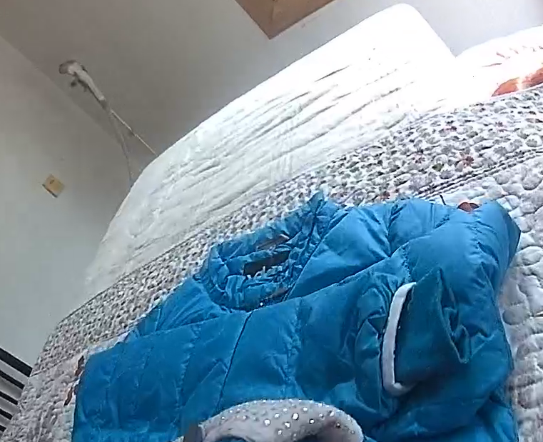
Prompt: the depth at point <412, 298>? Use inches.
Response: 10.9 inches.

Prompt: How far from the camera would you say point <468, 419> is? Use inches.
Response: 8.6 inches.

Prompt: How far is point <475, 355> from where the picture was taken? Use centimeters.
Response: 23.3 centimeters.

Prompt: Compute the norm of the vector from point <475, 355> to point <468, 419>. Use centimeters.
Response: 3.8 centimeters.

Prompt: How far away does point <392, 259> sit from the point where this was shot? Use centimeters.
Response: 33.8 centimeters.

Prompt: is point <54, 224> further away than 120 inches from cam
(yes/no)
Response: No.

